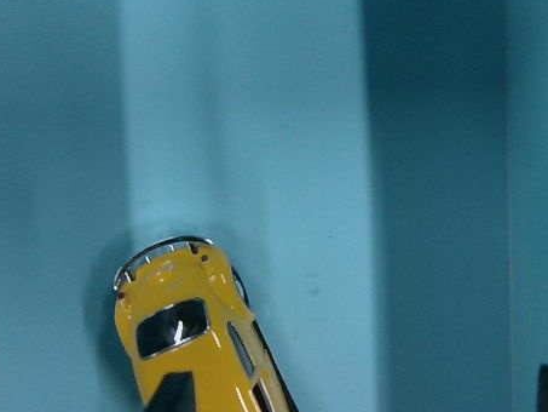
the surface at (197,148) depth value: 230 millimetres
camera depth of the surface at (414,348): 241 millimetres
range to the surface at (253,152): 230 millimetres
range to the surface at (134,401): 240 millimetres
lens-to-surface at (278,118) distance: 229 millimetres
